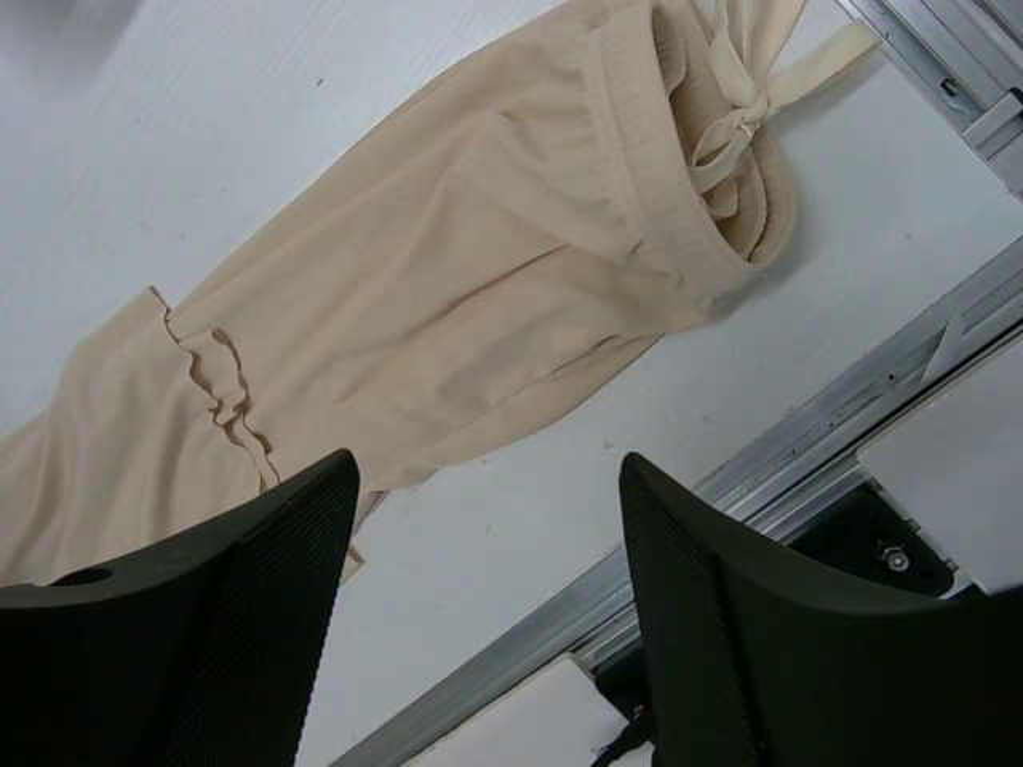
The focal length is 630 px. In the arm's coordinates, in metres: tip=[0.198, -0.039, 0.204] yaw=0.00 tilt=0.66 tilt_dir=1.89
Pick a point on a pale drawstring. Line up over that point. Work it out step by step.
Pale drawstring: at (764, 23)
Where the gripper would land: (586, 333)
Offset right in the image ≈ 0.074 m
Offset up in the image ≈ 0.144 m
Image right, in the arm's axes = (cos(yaw), sin(yaw)) = (cos(0.00), sin(0.00)) = (1.000, 0.000)
Image up, in the arm's axes = (-sin(yaw), cos(yaw)) = (0.000, 1.000)
Move = offset right · image right + offset up · image up = 0.074 · (1.000, 0.000) + 0.144 · (0.000, 1.000) = (0.074, 0.144) m
Goal = tip + move = (0.198, -0.039) + (0.074, 0.144) = (0.272, 0.105) m
Distance to move = √(0.074² + 0.144²) = 0.162 m
Lined up already (within 0.02 m)? 0.162 ≥ 0.02, so no
